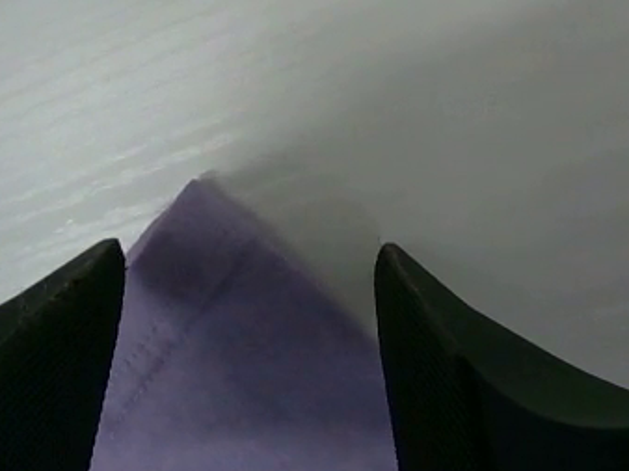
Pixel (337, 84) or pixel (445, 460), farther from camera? Pixel (337, 84).
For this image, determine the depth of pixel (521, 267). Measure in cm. 15.0 centimetres.
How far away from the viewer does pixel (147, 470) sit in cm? 16.9 centimetres.
